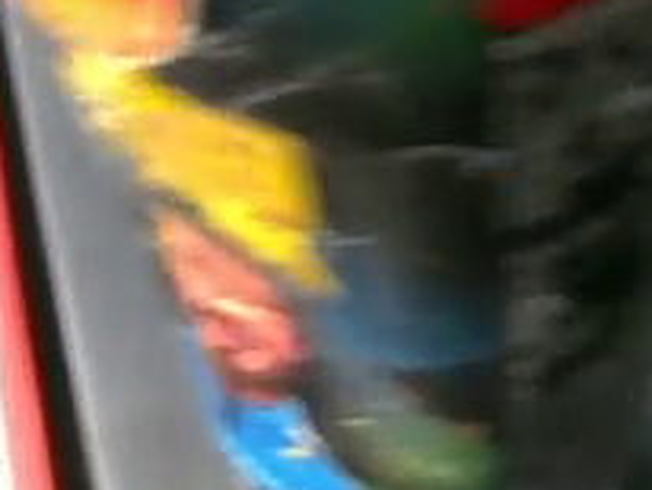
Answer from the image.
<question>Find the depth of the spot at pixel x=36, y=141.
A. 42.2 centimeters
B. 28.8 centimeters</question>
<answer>B</answer>
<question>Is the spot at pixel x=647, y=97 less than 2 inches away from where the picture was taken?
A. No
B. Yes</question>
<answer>A</answer>
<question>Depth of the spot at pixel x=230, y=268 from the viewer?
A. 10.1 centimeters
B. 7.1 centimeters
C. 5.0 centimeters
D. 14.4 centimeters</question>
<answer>A</answer>
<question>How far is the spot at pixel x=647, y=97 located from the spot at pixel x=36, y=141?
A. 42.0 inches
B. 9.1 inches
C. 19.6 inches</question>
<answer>B</answer>
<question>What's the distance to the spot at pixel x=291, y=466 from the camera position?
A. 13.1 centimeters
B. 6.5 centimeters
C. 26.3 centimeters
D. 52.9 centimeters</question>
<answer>A</answer>
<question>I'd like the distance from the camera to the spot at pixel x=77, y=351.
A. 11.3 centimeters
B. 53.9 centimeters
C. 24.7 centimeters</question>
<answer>C</answer>
